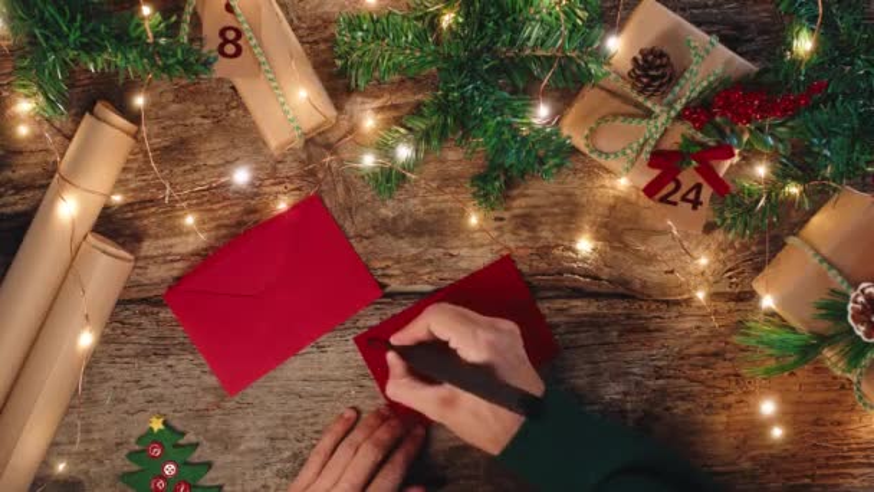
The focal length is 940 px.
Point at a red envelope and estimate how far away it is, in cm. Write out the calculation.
Location: (270, 294)
Endpoints: (196, 343), (348, 242)
Apparent span = sqrt((348 - 196)**2 + (343 - 242)**2) = 182 px
Physical span ~ 16.9 cm
Distance from the camera = focal length * physical span / apparent span = 940 * 16.9 / 182 = 87.3 cm
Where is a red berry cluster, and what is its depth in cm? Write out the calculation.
Location: (752, 105)
Endpoints: (683, 115), (827, 88)
Apparent span = sqrt((827 - 683)**2 + (115 - 88)**2) = 147 px
Physical span ~ 11.9 cm
Distance from the camera = focal length * physical span / apparent span = 940 * 11.9 / 147 = 76.1 cm
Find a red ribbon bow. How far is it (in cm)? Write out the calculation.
Location: (702, 169)
Endpoints: (647, 183), (733, 156)
Apparent span = sqrt((733 - 647)**2 + (183 - 156)**2) = 90 px
Physical span ~ 7.7 cm
Distance from the camera = focal length * physical span / apparent span = 940 * 7.7 / 90 = 80.4 cm
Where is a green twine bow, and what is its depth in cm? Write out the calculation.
Location: (659, 110)
Endpoints: (600, 158), (718, 43)
Apparent span = sqrt((718 - 600)**2 + (158 - 43)**2) = 165 px
Physical span ~ 13.8 cm
Distance from the camera = focal length * physical span / apparent span = 940 * 13.8 / 165 = 78.6 cm
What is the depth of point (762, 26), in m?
0.853
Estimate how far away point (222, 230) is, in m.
0.874
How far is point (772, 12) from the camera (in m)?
0.852
